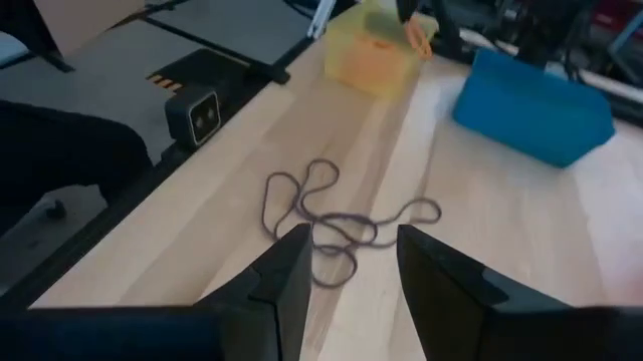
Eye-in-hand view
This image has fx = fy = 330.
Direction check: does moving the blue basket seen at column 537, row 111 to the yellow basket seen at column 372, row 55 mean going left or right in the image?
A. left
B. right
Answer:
A
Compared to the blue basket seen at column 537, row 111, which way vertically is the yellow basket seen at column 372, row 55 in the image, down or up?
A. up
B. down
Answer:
A
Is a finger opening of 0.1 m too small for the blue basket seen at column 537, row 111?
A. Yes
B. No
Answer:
A
